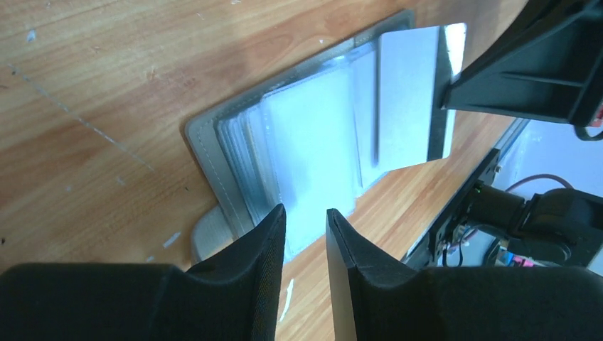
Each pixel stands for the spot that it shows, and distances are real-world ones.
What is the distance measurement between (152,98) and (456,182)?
0.375 metres

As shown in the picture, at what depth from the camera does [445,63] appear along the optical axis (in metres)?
0.184

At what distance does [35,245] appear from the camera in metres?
0.096

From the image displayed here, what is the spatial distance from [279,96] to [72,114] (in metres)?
0.076

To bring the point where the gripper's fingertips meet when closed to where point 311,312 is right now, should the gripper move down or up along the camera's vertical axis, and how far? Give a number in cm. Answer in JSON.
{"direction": "down", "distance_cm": 9.0}

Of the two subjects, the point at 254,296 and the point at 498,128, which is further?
the point at 498,128

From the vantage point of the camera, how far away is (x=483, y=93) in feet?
0.623

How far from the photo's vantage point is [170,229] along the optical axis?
128 millimetres

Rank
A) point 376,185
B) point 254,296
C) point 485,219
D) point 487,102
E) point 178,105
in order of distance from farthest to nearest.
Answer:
point 485,219
point 376,185
point 487,102
point 178,105
point 254,296

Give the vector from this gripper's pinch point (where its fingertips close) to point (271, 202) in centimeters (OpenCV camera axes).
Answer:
(-1.7, -0.4, 0.4)

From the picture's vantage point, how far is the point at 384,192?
0.256m

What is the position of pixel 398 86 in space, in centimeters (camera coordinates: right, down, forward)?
(5.5, -5.3, 18.4)

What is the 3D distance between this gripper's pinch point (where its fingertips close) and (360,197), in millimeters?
92

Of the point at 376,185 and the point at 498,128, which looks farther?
the point at 498,128

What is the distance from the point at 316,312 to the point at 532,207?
1.012 ft

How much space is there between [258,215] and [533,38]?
7.30 inches

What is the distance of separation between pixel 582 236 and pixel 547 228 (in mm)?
30

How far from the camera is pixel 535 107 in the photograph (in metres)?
0.198

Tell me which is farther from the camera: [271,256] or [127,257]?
[127,257]

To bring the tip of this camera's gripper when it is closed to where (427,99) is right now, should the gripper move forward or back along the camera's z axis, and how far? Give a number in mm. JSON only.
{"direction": "forward", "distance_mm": 41}

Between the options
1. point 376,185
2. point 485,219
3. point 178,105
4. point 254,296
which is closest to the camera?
point 254,296

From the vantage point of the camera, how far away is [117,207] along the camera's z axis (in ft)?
0.360

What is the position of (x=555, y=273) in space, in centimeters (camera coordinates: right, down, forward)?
(2.8, 1.1, 3.4)

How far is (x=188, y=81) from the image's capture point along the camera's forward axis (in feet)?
0.370

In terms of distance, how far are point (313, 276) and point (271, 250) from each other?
0.135 metres

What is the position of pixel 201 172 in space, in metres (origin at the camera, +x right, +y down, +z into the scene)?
(-0.044, 0.000, 0.129)

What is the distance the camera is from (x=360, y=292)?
0.057 metres
